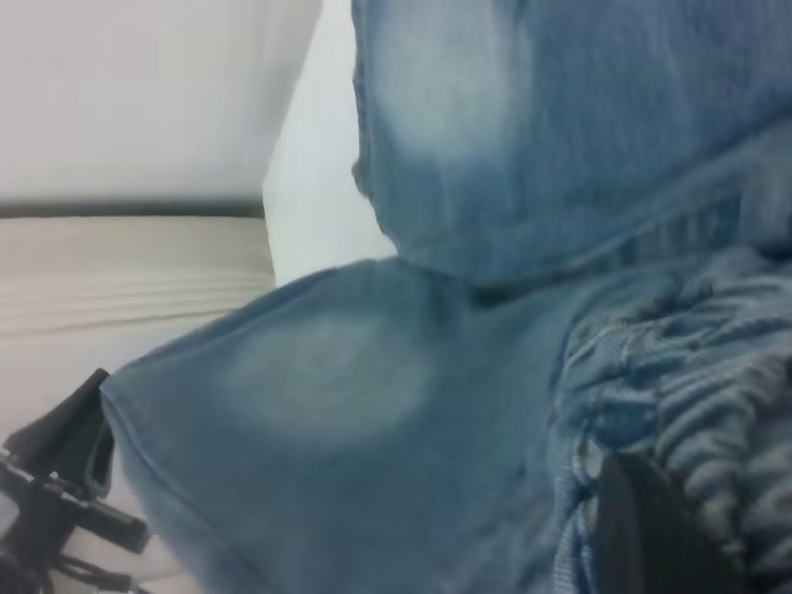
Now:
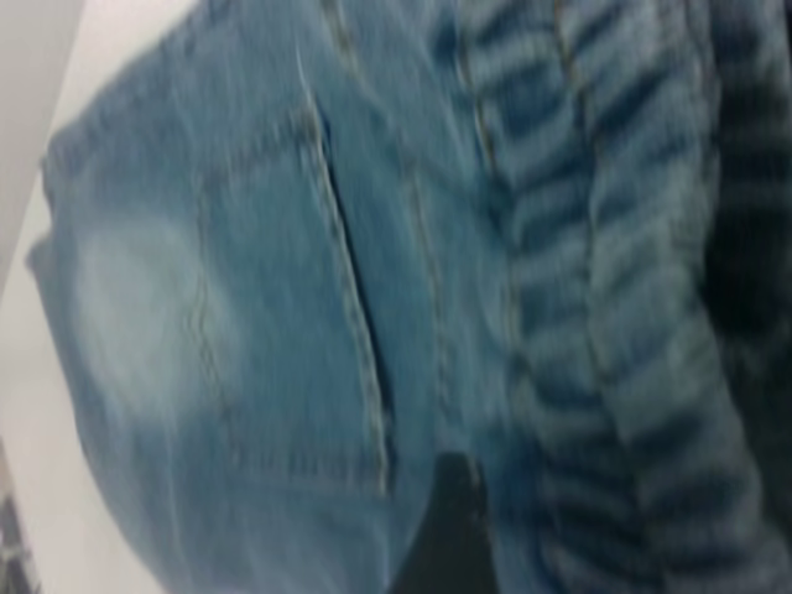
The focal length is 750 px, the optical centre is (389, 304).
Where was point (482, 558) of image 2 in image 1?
on the gripper
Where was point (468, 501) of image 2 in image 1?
on the gripper
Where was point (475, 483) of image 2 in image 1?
on the gripper
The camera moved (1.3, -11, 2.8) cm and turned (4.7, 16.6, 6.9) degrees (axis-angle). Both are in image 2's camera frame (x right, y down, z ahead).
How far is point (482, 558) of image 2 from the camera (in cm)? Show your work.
Match in image 1: it moves with the camera, so can't triangulate
Estimated depth ≈ 9.2 cm
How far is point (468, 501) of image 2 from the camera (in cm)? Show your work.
Match in image 1: it moves with the camera, so can't triangulate
Estimated depth ≈ 10.5 cm
